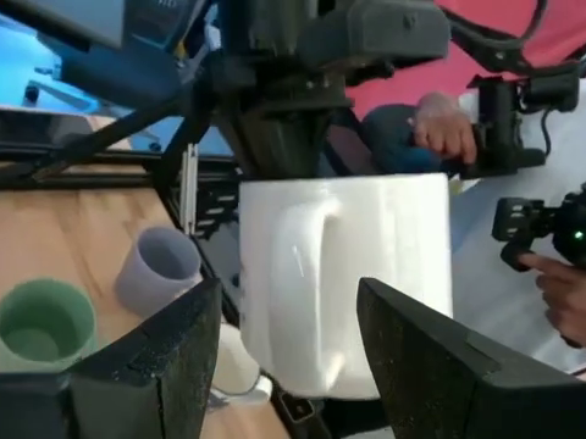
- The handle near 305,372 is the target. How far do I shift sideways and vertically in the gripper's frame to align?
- Move the gripper 0.9 cm right and 4.2 cm down.
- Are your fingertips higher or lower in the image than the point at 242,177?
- The fingertips are lower in the image.
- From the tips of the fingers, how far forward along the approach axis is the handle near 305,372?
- The handle near 305,372: 1.7 cm.
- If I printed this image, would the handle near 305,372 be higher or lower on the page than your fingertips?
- The handle near 305,372 is lower in the image.
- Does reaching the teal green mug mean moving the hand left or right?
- left
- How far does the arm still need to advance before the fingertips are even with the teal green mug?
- Roughly 27.6 cm.
